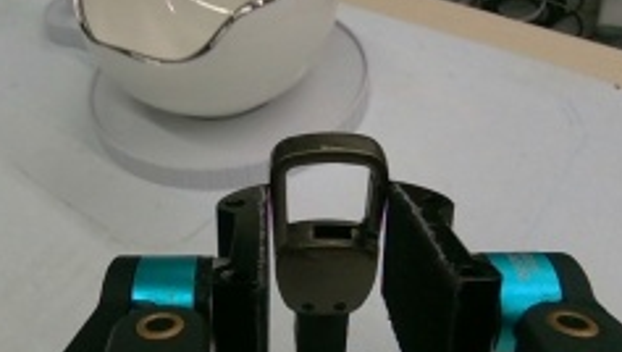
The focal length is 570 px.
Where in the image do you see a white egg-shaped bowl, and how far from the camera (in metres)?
(200, 19), 0.338 metres

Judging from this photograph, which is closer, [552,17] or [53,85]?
[53,85]

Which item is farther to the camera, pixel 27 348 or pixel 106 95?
pixel 106 95

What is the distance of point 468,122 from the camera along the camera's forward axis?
32.7cm

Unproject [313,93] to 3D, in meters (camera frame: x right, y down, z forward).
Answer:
(0.001, -0.046, 0.328)

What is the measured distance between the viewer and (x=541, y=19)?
62.97 inches

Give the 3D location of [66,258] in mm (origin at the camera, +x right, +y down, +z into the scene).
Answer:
(-118, 40, 266)

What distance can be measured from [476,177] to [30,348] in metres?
0.226

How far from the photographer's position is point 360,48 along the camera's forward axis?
356 millimetres

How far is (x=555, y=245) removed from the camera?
0.265 m

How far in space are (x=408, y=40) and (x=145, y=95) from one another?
18.5cm

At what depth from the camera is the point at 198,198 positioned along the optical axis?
0.292 meters

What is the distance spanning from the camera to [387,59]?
374 millimetres

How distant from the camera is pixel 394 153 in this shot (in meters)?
0.311

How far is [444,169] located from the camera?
0.302 meters

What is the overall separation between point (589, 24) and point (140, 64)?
1605mm

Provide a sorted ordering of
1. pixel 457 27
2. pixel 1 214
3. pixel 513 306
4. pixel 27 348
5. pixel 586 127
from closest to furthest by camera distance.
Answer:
pixel 513 306 → pixel 27 348 → pixel 1 214 → pixel 586 127 → pixel 457 27

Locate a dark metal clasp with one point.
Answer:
(324, 274)

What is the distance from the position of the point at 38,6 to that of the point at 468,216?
14.53 inches
